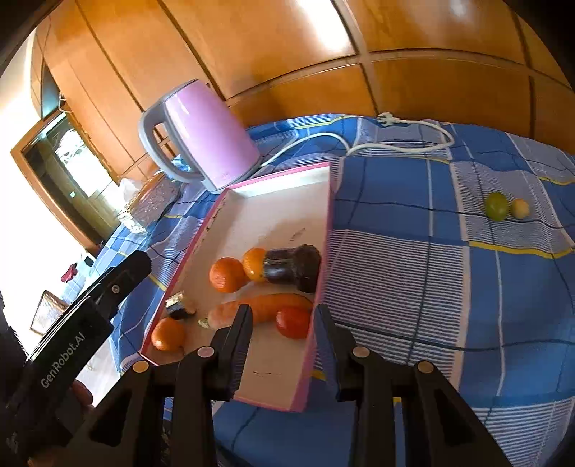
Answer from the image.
Q: Determine whether the spot at (124, 229) or the spot at (459, 191) is closer to the camera. Use a full sentence.
A: Weighing the spot at (124, 229) against the spot at (459, 191) for camera distance, the nearer is the spot at (459, 191).
Q: Find the real distance, not the image one, between the spot at (270, 170) and the spot at (124, 229). (in centimetres) Use a full sentence.
A: In the real scene, the spot at (270, 170) and the spot at (124, 229) are separated by 68.6 cm, point to point.
Q: The spot at (356, 148) from the spot at (156, 157), distance? (in centimetres) Use a full sentence.
A: The segment joining the spot at (356, 148) and the spot at (156, 157) has a length of 34.1 cm.
Q: What depth would a depth sensor at the camera report for the spot at (156, 157)? (in centimetres) Tell me briefly.
A: The depth of the spot at (156, 157) is 32.6 cm.
Q: What depth does the camera see the spot at (400, 381) at? (in centimetres) Use a full sentence.
A: The distance from the camera to the spot at (400, 381) comes out to 6.3 cm.
Q: Next, the distance between the spot at (459, 191) and the spot at (400, 381). (in centimetres) Use a full sentence.
A: The straight-line distance between the spot at (459, 191) and the spot at (400, 381) is 25.9 cm.
Q: what is distance of the spot at (286, 384) to the camera
(in centimetres) Use a full sentence.
A: The range from the camera to the spot at (286, 384) is 15.5 cm.
